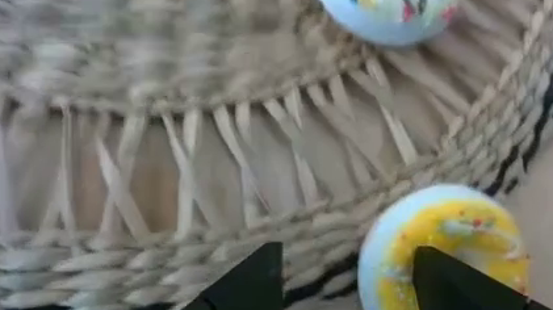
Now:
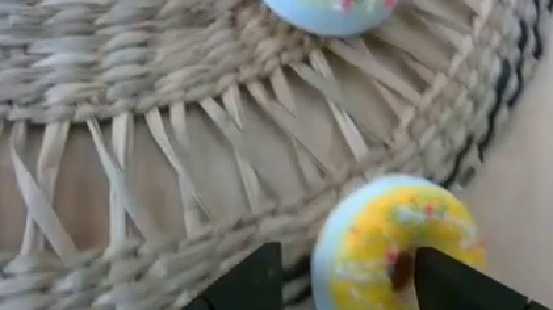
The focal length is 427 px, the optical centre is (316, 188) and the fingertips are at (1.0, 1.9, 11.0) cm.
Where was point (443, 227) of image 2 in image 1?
[489, 240]
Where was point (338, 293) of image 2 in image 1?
[383, 290]
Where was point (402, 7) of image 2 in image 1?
[456, 20]
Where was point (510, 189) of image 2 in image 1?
out of view
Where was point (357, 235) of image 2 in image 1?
[406, 240]
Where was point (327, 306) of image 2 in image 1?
[372, 302]
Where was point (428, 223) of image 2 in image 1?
[475, 236]
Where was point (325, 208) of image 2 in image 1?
[375, 208]
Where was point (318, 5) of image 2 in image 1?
[380, 17]
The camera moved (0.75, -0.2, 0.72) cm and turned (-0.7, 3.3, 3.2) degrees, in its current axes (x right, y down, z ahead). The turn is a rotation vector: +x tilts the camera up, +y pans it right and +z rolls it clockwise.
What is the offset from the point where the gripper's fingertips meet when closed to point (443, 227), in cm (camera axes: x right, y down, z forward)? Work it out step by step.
Same point in image 1: (489, 240)
Lens distortion: small
Without the rotation = (489, 240) rotated by (0.7, -3.3, -3.2) degrees = (463, 225)
Parallax in x = 463 - 443 = 20 px
Pixels from centre = 463 - 316 = 147 px
Depth = (focal length · move right - pixels from centre · move ahead) / parallax = (427 · 0.75 - 147 · 0.72) / 20 = (320.25 - 105.84) / 20 = 214.41 / 20 = 10.7 cm
Right of the camera = (x - centre x) · depth / focal length = (443 - 316) · 10.7 / 427 = 3.2 cm
Down from the camera = (y - centre y) · depth / focal length = (227 - 188) · 10.7 / 427 = 1.0 cm
Offset = (right, down, depth) - fingertips = (3.2, 1.0, 10.7) - (1.0, 1.9, 11.0) = (2.2, -0.9, -0.3) cm
Between the fingers? maybe
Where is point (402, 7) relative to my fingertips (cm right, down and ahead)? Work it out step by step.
Same point in image 1: (456, 20)
Lens distortion: small
Without the rotation = (456, 20) rotated by (0.7, -3.3, -3.2) degrees = (420, 10)
Parallax in x = 420 - 402 = 18 px
Pixels from centre = 420 - 316 = 104 px
Depth = (focal length · move right - pixels from centre · move ahead) / parallax = (427 · 0.75 - 104 · 0.72) / 18 = (320.25 - 74.88) / 18 = 245.37 / 18 = 13.6 cm
Right of the camera = (x - centre x) · depth / focal length = (402 - 316) · 13.6 / 427 = 2.7 cm
Down from the camera = (y - centre y) · depth / focal length = (7 - 188) · 13.6 / 427 = -5.8 cm
Offset = (right, down, depth) - fingertips = (2.7, -5.8, 13.6) - (1.0, 1.9, 11.0) = (1.7, -7.7, 2.6) cm
Between the fingers? no
